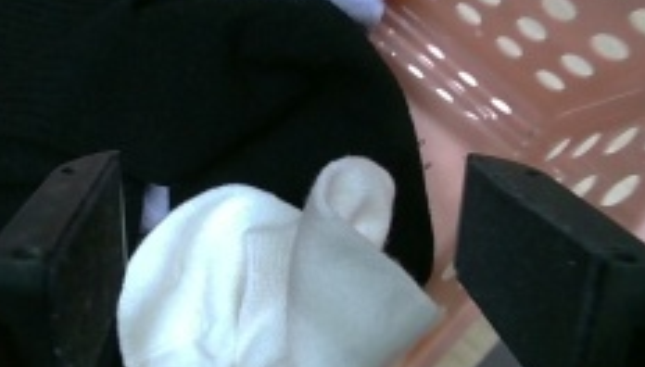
Give the 3D distance separating the black sock at pixel 109,76 and the bunched white sock at pixel 262,312. In millimeters, please. -> Straight line: 79 millimetres.
depth from camera for the black sock at pixel 109,76
In millimeters, please. -> The depth is 165 millimetres.
Quick sanity check: the basket wall at pixel 624,34 more than 300 millimetres out from the camera? -> No
I need to know: is the bunched white sock at pixel 262,312 over 96 millimetres from the camera? -> Yes
What's the z-distance of the point at 535,54 from the camera in millimeters? -> The camera is 175 millimetres from the point at 535,54.
